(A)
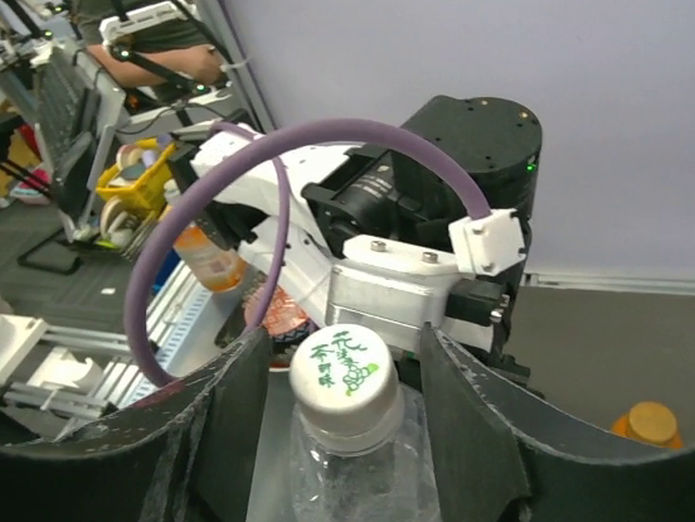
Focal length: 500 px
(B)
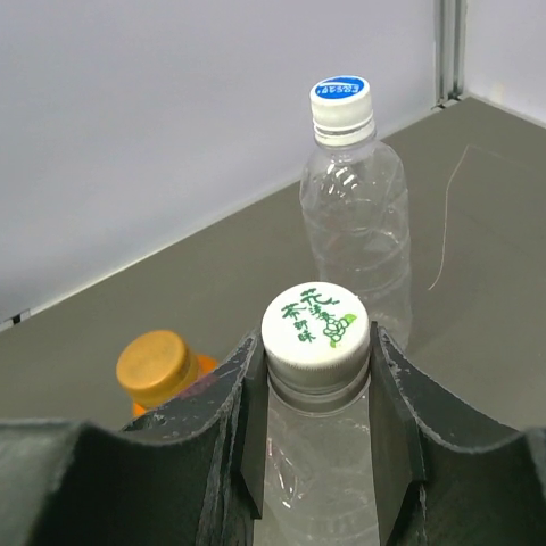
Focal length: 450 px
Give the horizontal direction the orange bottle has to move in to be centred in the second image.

Right

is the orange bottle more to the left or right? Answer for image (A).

Right

